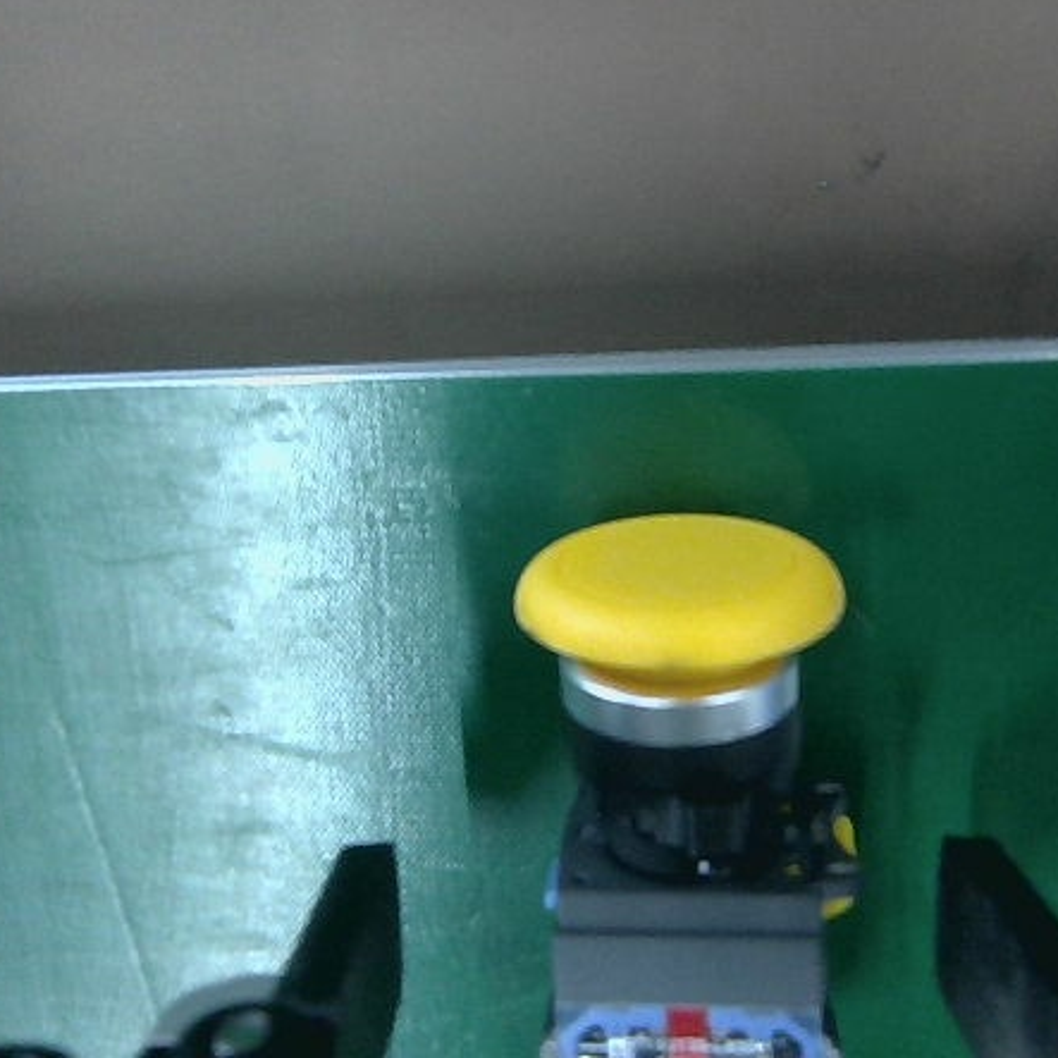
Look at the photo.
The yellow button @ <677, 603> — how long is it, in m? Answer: 0.042 meters or so.
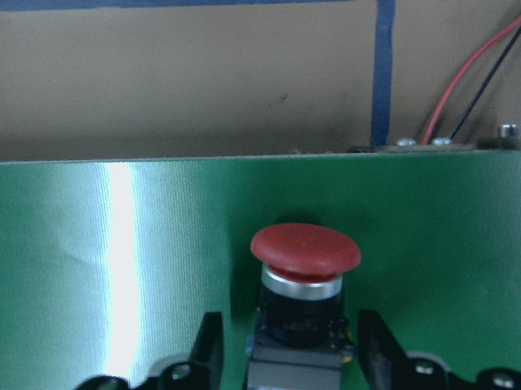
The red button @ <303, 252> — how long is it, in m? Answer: 0.041 meters or so.
